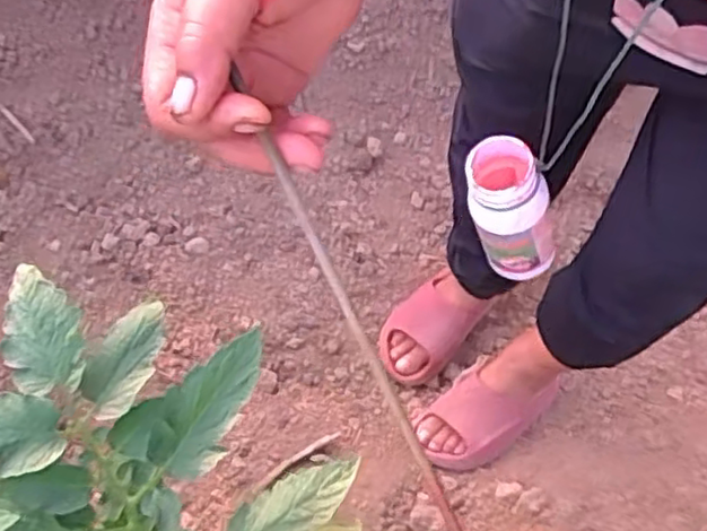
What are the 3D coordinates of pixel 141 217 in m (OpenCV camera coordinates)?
(-0.340, -0.077, 1.199)

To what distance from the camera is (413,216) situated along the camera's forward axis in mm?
1229

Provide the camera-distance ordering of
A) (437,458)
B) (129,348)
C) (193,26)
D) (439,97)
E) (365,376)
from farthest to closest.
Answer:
(439,97) → (365,376) → (437,458) → (129,348) → (193,26)

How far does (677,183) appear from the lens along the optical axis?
624 millimetres

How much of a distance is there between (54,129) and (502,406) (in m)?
0.83

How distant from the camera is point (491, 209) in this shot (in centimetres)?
41.1

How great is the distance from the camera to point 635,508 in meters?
0.95

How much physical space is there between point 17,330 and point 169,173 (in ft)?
2.56

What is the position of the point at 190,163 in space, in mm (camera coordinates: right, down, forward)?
(-269, -168, 1230)

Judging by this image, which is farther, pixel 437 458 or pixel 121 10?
pixel 121 10

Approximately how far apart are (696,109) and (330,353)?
0.68m

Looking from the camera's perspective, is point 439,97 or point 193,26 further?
point 439,97

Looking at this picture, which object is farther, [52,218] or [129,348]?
[52,218]

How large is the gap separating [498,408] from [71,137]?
2.628 feet

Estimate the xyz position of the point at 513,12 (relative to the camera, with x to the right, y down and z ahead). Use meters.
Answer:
(0.131, -0.207, 0.612)

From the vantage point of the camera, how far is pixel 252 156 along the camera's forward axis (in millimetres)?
315

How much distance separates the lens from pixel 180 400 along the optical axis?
494mm

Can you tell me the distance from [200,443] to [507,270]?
230 mm

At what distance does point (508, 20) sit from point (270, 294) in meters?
0.66

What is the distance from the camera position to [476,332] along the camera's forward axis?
1157 millimetres

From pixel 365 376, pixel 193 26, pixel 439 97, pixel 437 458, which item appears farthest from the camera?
pixel 439 97

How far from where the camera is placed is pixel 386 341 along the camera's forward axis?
111.2cm

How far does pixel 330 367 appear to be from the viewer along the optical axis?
1128 mm
